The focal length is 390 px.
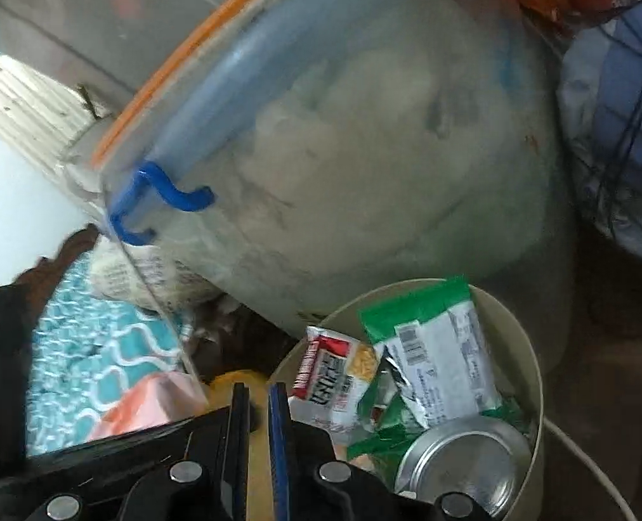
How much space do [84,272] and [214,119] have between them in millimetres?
2144

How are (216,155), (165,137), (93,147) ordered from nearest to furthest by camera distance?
(165,137)
(216,155)
(93,147)

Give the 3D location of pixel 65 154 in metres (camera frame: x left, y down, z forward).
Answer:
(0.273, -0.127, 0.353)

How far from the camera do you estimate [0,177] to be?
182.9 centimetres

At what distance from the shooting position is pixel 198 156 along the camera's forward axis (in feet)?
0.697

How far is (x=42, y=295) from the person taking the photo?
1.865 metres

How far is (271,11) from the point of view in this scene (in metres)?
0.140

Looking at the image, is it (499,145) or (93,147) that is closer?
(499,145)

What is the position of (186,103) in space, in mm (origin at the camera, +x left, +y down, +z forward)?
(68, -85, 188)

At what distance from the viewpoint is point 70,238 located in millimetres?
2071

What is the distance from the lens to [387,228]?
0.248 metres

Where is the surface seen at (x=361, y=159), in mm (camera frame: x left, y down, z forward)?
(-23, -55, 208)

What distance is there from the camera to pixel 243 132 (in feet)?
0.712

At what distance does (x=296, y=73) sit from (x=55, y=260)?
2.407 metres

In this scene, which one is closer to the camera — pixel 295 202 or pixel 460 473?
pixel 460 473

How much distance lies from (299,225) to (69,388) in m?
1.123

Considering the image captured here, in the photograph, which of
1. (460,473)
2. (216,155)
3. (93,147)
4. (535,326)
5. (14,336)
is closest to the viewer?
(14,336)

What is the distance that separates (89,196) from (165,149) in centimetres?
22.4

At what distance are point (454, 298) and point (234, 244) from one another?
203mm

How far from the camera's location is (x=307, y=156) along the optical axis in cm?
21.6

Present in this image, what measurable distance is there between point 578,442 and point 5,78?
7.460 ft

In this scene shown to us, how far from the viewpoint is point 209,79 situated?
0.547 ft

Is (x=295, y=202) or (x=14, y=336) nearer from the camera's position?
(x=14, y=336)
